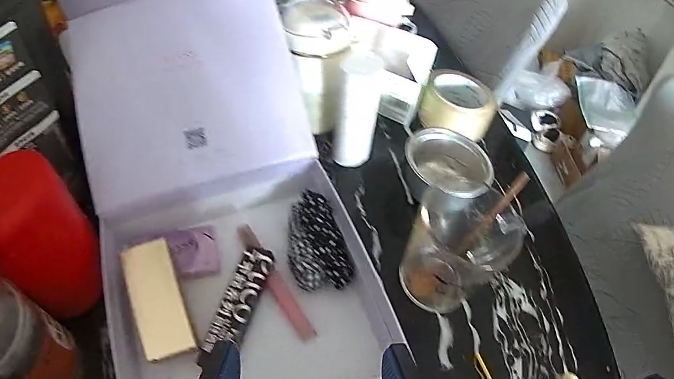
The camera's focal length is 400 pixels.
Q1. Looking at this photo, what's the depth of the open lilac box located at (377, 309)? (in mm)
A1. 335 millimetres.

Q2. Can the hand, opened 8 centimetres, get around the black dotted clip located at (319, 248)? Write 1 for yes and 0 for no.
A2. 1

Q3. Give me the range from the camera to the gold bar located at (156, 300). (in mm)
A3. 317 millimetres.

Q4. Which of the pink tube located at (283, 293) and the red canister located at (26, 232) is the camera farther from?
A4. The pink tube.

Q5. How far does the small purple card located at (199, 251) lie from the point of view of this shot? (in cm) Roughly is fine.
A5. 38 centimetres.

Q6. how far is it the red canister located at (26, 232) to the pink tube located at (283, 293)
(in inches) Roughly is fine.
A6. 9 inches.

